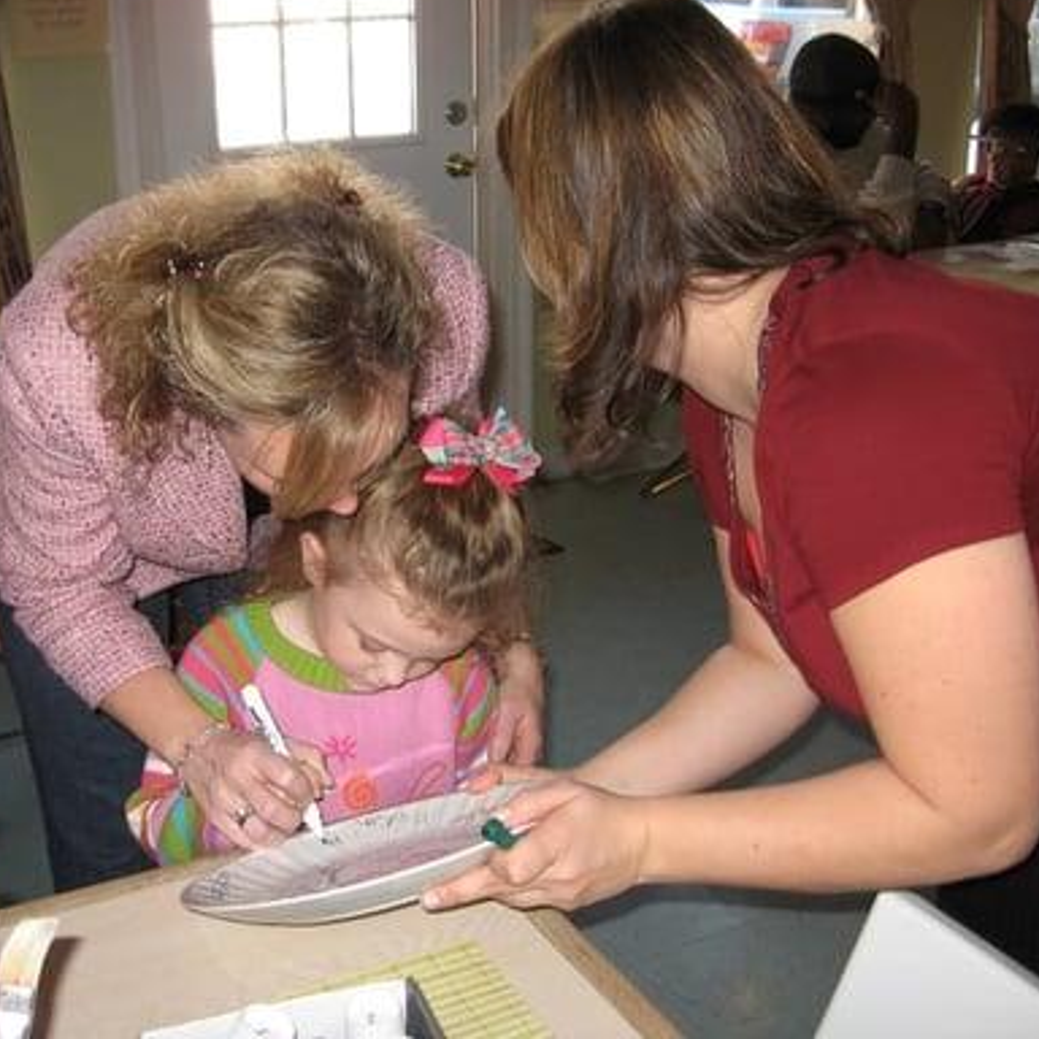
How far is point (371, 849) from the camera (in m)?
0.968
